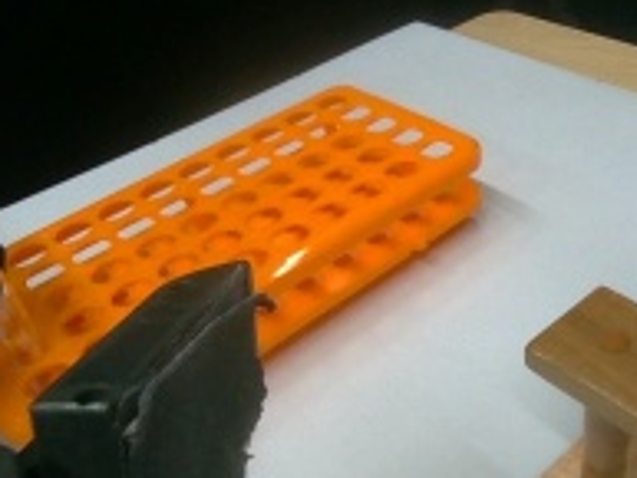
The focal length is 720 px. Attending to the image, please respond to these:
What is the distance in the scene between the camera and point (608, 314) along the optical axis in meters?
0.195

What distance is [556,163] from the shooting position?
1.352ft

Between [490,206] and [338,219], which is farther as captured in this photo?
[490,206]

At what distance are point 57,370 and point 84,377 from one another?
0.789 feet

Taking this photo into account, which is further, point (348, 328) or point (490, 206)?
point (490, 206)

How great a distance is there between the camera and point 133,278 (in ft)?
1.083

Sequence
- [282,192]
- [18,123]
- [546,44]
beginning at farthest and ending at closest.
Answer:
[18,123], [546,44], [282,192]

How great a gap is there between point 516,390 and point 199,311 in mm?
231

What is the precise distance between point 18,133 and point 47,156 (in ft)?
0.162

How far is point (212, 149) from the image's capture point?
407 millimetres

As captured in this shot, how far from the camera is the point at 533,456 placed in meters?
0.261

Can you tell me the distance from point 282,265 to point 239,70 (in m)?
0.984

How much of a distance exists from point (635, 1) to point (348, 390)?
1440 millimetres

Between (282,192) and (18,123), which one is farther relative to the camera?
(18,123)

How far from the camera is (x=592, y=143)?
1.379 feet

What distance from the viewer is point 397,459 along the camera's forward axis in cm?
27.6

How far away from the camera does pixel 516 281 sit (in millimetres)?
339

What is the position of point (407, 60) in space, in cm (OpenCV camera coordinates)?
(7.1, -14.0, 56.6)

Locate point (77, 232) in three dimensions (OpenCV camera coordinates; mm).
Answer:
(-115, -3, 378)

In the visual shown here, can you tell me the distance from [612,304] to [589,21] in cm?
152.8

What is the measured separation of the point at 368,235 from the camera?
33.3 centimetres

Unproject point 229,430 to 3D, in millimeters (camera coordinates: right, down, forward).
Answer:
(-10, 23, 86)

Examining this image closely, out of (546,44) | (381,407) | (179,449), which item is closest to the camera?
(179,449)
